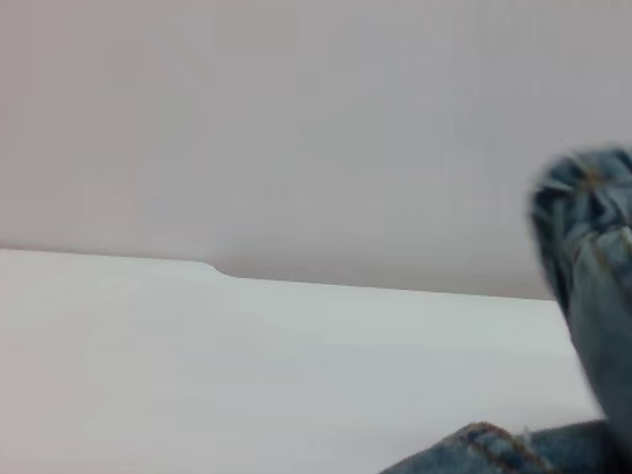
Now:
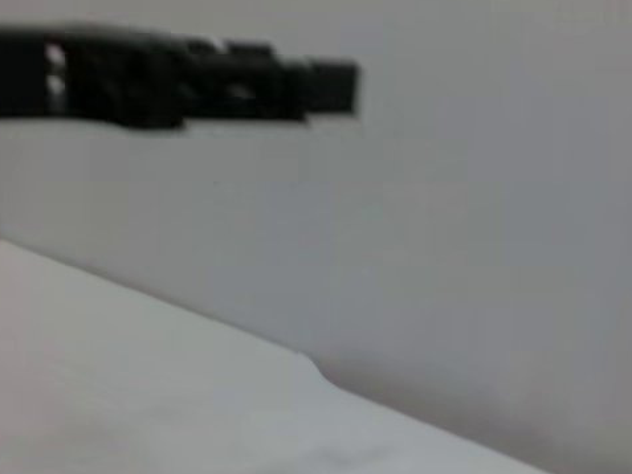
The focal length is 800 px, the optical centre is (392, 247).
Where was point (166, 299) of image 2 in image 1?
[62, 249]
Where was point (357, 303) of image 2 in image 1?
[239, 195]
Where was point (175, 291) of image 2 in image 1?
[69, 238]
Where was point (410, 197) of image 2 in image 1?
[261, 73]
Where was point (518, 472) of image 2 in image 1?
[414, 299]
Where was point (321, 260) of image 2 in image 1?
[196, 162]
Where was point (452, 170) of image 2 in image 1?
[291, 33]
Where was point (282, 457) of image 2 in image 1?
[186, 332]
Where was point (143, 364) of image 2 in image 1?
[43, 298]
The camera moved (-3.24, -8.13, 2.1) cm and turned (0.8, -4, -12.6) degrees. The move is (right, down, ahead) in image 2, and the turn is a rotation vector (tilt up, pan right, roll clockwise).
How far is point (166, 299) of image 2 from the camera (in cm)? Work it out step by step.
In image 1: (62, 249)
Lens distortion: small
With the camera's turn undone = (62, 249) rotated by (-0.8, 4, 12.6) degrees = (131, 196)
Shift in y = 196 - 299 = -103 px
Pixels from centre = 196 - 247 = -51 px
Depth = (focal length * move down - pixels from centre * move ahead) / shift = (800 * (-8.13) - (-51) * 2.1) / (-103) = (-6504 - (-107.1)) / (-103) = -6396.9 / (-103) = 62.1 cm
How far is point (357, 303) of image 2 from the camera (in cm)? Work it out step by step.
In image 1: (239, 195)
Lens distortion: small
With the camera's turn undone = (239, 195) rotated by (-0.8, 4, 12.6) degrees = (309, 181)
Shift in y = 181 - 303 = -122 px
Pixels from centre = 181 - 247 = -66 px
Depth = (focal length * move down - pixels from centre * move ahead) / shift = (800 * (-8.13) - (-66) * 2.1) / (-122) = (-6504 - (-138.6)) / (-122) = -6365.4 / (-122) = 52.2 cm
